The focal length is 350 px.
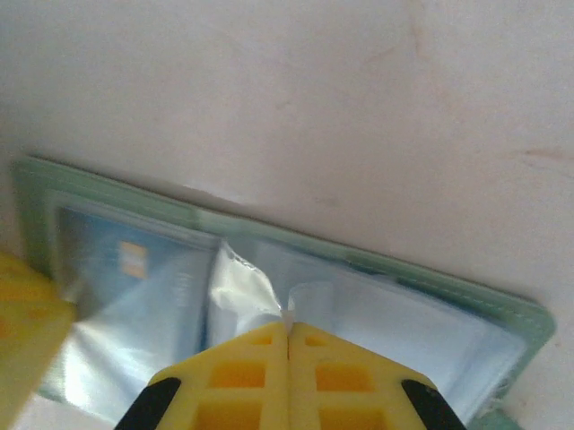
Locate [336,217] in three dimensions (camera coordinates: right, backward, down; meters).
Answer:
(0.014, -0.096, 0.001)

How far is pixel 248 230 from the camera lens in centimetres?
10.1

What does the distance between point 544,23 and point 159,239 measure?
0.107 metres

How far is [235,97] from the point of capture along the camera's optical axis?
0.087 m

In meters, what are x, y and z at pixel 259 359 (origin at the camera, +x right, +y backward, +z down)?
(-0.005, -0.071, 0.029)

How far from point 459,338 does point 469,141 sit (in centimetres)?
5.7

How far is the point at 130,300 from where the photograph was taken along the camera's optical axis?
114 millimetres

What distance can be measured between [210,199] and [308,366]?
2.09 inches

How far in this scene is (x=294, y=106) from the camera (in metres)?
0.086

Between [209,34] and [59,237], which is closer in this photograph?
[209,34]

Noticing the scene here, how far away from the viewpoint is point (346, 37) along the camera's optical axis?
7.8cm

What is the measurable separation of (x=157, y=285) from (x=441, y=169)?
0.290 ft

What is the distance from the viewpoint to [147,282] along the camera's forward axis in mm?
111

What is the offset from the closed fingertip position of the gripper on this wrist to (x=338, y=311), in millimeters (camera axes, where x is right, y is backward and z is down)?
(15, -11, -5)

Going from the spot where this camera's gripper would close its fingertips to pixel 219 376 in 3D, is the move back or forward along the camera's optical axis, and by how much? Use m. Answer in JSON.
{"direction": "back", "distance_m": 0.024}

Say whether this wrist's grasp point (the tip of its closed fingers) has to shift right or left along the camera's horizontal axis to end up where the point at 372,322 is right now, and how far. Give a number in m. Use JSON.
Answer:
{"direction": "right", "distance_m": 0.025}

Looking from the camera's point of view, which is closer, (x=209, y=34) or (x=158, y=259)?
(x=209, y=34)

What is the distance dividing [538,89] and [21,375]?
147 mm

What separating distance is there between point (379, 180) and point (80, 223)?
0.296ft

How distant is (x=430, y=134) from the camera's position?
0.083 m

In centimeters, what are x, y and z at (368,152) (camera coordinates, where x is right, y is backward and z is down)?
(2.1, -8.7, -1.5)

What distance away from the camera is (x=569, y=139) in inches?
3.09

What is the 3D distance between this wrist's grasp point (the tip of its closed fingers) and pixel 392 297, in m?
0.032

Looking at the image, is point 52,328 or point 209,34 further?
point 52,328

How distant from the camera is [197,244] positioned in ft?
0.338
